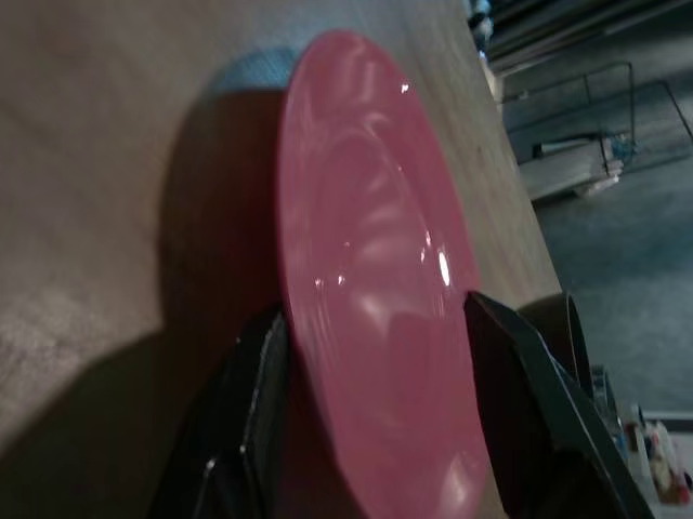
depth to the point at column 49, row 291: 3.2 in
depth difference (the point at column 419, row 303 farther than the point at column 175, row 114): 3.6 in
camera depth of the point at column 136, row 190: 3.9 in
